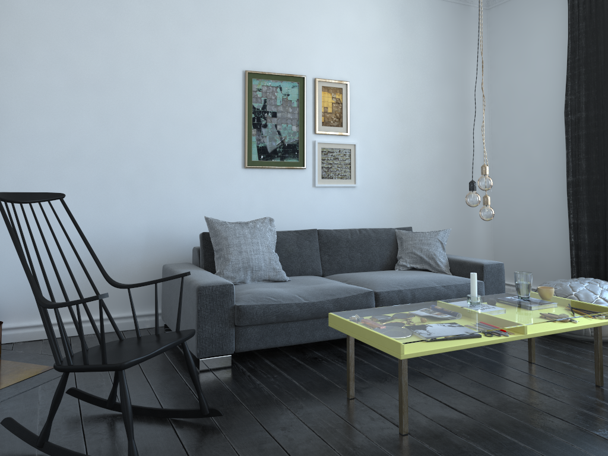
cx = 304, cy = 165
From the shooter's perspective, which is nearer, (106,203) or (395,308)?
(106,203)

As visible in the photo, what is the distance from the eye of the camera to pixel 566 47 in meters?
4.74

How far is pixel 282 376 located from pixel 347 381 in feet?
1.47

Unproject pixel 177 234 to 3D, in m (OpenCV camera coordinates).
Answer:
(-0.98, 0.53, 4.05)

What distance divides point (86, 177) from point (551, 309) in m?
8.01

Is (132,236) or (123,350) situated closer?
(123,350)

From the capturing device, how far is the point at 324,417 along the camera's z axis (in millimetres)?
2336

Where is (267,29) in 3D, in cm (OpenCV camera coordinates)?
(-31, -116, 447)

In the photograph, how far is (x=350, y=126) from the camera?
4.78 metres

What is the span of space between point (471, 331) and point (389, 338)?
7.71m

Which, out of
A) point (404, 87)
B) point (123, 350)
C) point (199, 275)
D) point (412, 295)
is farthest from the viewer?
point (404, 87)

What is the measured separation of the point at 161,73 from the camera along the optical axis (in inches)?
160

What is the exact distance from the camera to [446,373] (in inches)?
114

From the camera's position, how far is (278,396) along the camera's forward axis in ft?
8.45

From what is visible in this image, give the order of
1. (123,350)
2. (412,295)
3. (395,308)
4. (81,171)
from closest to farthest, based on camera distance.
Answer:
(123,350) → (412,295) → (81,171) → (395,308)

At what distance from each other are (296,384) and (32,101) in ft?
8.58

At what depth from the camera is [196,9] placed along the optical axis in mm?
4204

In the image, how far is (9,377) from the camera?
9.29ft

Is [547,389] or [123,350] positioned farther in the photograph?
[547,389]

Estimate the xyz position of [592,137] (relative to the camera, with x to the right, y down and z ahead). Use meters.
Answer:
(2.40, -0.23, 4.35)

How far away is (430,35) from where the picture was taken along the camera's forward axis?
525cm

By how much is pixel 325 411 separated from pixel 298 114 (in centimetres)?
267

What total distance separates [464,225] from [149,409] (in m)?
3.81
